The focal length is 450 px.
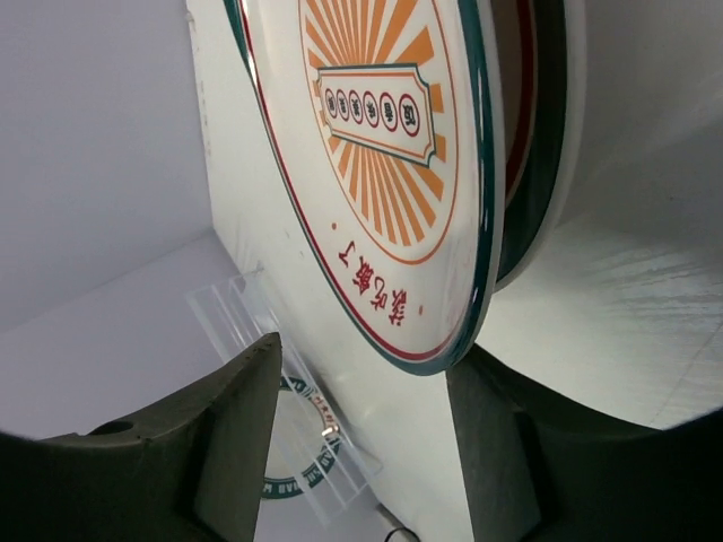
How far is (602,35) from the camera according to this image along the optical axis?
4.01 inches

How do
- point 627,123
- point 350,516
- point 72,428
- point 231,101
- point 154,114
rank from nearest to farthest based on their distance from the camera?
point 627,123 < point 231,101 < point 154,114 < point 72,428 < point 350,516

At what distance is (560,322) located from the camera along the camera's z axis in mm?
165

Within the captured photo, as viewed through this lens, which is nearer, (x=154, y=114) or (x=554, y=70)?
(x=554, y=70)

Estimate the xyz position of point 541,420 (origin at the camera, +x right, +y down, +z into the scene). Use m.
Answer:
(0.029, 0.025, 0.074)

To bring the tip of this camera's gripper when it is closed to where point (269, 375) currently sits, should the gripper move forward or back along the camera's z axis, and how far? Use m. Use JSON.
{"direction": "back", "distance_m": 0.021}

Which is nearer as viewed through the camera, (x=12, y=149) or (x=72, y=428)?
(x=12, y=149)

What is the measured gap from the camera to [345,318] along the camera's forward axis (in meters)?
0.424

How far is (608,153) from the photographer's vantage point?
0.379 feet

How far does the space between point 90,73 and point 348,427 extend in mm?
625

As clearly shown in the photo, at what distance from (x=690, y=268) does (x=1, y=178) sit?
55.3cm

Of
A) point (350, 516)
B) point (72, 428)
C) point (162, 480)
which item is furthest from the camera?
point (350, 516)

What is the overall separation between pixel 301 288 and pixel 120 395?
0.613 metres

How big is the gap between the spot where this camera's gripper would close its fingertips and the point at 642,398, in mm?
97

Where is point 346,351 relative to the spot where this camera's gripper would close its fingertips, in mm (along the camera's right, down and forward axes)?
(-21, 62, 342)

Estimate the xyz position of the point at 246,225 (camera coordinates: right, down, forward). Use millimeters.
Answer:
(-169, -69, 623)

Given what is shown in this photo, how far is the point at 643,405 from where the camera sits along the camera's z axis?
0.494ft

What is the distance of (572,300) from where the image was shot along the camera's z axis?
0.507ft

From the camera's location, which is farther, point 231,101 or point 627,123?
point 231,101

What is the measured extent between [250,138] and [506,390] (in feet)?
1.177

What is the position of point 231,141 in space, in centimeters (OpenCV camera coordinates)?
(-14.2, -13.8, 46.1)

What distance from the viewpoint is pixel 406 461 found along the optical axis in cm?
51.3

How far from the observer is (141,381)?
91.4 centimetres

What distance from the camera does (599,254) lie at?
135mm

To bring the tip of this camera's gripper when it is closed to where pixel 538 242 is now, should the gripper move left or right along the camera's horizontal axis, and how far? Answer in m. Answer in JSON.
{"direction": "right", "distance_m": 0.048}

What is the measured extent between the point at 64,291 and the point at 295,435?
1.718 ft

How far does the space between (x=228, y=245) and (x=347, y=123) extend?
0.801 meters
